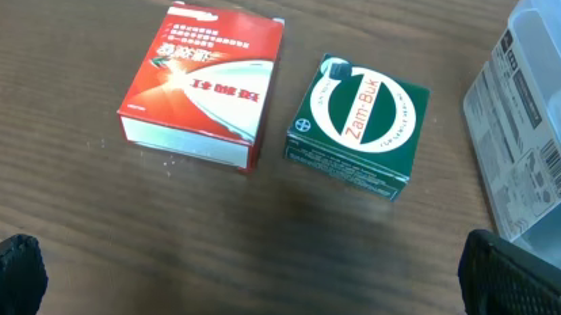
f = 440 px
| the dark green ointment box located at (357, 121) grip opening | 6.1 centimetres |
